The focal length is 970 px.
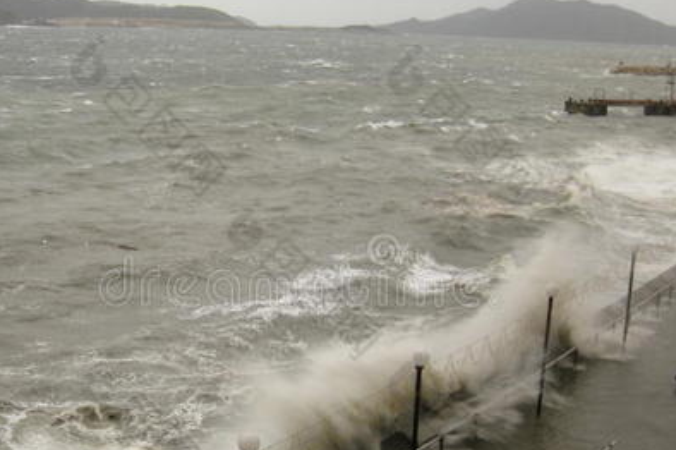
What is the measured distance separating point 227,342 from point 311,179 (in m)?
26.3

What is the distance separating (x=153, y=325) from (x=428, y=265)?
36.8ft

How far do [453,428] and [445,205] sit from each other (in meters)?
26.4

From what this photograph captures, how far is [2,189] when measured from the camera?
4411cm

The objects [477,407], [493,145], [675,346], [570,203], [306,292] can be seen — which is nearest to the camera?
[477,407]

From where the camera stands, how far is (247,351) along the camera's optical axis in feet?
79.1

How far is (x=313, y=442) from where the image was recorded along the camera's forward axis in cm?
1774

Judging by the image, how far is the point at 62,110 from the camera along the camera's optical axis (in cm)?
7196

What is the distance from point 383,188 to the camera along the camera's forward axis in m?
48.4

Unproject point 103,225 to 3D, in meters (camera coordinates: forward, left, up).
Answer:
(38.11, 9.32, -0.03)

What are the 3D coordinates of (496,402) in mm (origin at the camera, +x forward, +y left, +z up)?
(19857, -3263, -3655)

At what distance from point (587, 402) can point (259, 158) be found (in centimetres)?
3799

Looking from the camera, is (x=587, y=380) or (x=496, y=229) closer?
(x=587, y=380)

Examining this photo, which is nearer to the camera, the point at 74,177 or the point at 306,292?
the point at 306,292

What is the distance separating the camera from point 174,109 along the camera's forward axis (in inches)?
3083

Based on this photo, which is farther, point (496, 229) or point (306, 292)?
point (496, 229)

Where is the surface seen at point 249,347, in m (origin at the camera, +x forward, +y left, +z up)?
(24.36, 2.25, -3.12)

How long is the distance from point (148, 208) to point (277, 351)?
61.8 feet

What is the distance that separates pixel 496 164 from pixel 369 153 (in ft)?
25.1

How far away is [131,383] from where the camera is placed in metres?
22.0

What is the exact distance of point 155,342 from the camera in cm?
2477

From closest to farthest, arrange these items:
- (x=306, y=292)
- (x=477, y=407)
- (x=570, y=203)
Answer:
(x=477, y=407), (x=306, y=292), (x=570, y=203)

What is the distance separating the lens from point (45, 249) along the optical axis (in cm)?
3399
